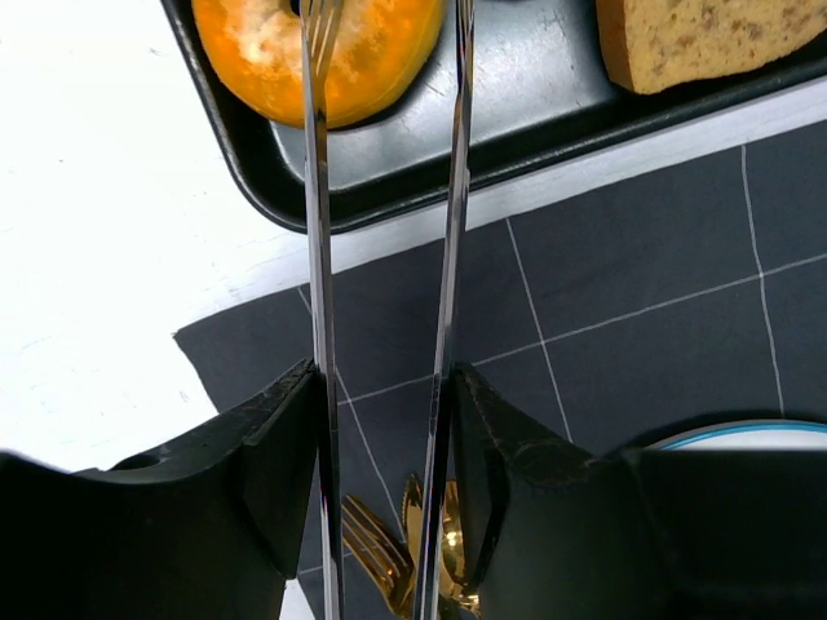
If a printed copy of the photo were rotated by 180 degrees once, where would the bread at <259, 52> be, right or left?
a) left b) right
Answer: b
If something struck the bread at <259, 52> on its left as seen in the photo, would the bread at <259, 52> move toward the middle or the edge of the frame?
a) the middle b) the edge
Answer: a
